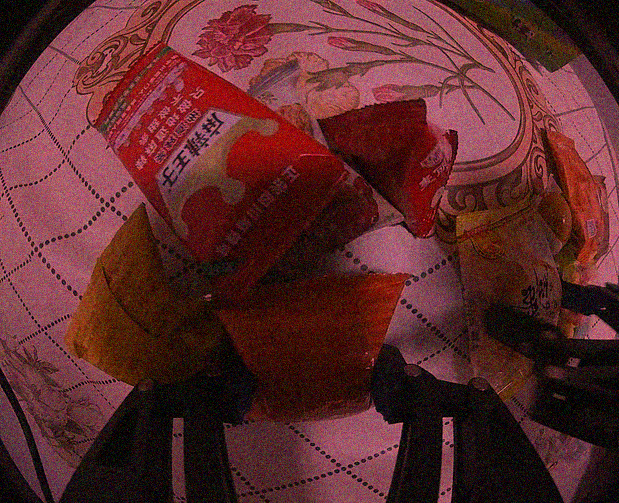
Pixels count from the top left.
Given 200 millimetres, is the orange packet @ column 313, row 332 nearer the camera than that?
Yes
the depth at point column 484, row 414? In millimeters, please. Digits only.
48
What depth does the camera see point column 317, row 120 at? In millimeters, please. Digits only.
90
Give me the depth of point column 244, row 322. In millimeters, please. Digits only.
79
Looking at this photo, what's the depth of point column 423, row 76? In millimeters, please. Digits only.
85
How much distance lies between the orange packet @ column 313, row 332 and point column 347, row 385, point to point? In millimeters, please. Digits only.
28
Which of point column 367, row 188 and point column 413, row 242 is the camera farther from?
point column 413, row 242
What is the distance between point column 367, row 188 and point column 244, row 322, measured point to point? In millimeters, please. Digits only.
65
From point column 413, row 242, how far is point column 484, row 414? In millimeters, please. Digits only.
83
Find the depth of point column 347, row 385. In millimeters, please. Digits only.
85
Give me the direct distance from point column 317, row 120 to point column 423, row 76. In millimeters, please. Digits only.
67
